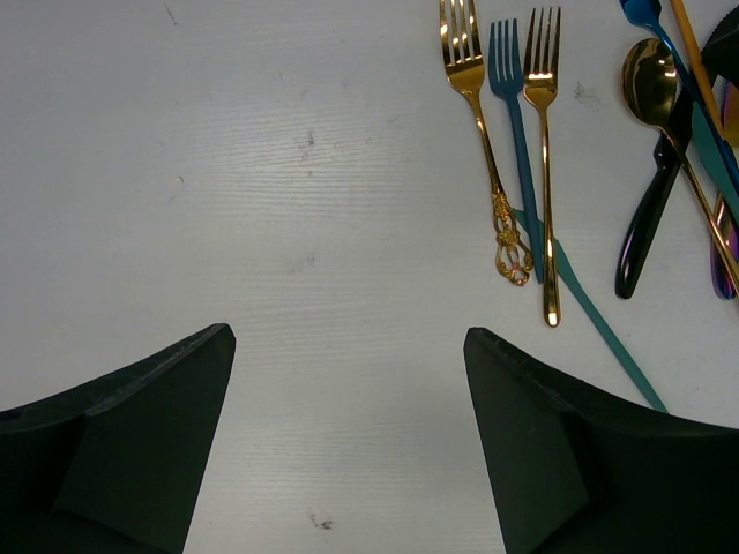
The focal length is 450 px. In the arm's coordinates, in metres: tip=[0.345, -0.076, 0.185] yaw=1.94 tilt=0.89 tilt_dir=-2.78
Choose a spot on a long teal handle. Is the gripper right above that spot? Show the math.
Long teal handle: at (566, 270)
Where the gripper would land: (355, 310)
Gap right in the picture ≈ 0.147 m
Gap up in the picture ≈ 0.028 m
Picture right, in the arm's axes = (cos(yaw), sin(yaw)) = (cos(1.94), sin(1.94)) = (-0.361, 0.933)
Picture up, in the arm's axes = (-sin(yaw), cos(yaw)) = (-0.933, -0.361)
Move = gap right × picture right + gap up × picture up = 0.147 × (-0.361, 0.933) + 0.028 × (-0.933, -0.361) = (-0.079, 0.127) m
Target = tip + move = (0.345, -0.076) + (-0.079, 0.127) = (0.266, 0.051) m
Length of the move = √((-0.079)² + 0.127²) = 0.150 m
Lined up (within 0.02 m)? 0.150 ≥ 0.02, so no
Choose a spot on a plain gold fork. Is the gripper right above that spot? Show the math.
Plain gold fork: at (539, 74)
Where the gripper would land: (355, 310)
Gap right in the picture ≈ 0.126 m
Gap up in the picture ≈ 0.162 m
Picture right, in the arm's axes = (cos(yaw), sin(yaw)) = (cos(1.94), sin(1.94)) = (-0.361, 0.933)
Picture up, in the arm's axes = (-sin(yaw), cos(yaw)) = (-0.933, -0.361)
Move = gap right × picture right + gap up × picture up = 0.126 × (-0.361, 0.933) + 0.162 × (-0.933, -0.361) = (-0.197, 0.059) m
Target = tip + move = (0.345, -0.076) + (-0.197, 0.059) = (0.148, -0.017) m
Length of the move = √((-0.197)² + 0.059²) = 0.206 m
Lined up (within 0.02 m)? 0.206 ≥ 0.02, so no
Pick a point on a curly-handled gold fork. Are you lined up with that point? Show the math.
Curly-handled gold fork: at (463, 58)
Where the gripper would land: (355, 310)
Gap right in the picture ≈ 0.074 m
Gap up in the picture ≈ 0.174 m
Picture right, in the arm's axes = (cos(yaw), sin(yaw)) = (cos(1.94), sin(1.94)) = (-0.361, 0.933)
Picture up, in the arm's axes = (-sin(yaw), cos(yaw)) = (-0.933, -0.361)
Move = gap right × picture right + gap up × picture up = 0.074 × (-0.361, 0.933) + 0.174 × (-0.933, -0.361) = (-0.189, 0.006) m
Target = tip + move = (0.345, -0.076) + (-0.189, 0.006) = (0.156, -0.070) m
Length of the move = √((-0.189)² + 0.006²) = 0.189 m
Lined up (within 0.02 m)? 0.189 ≥ 0.02, so no
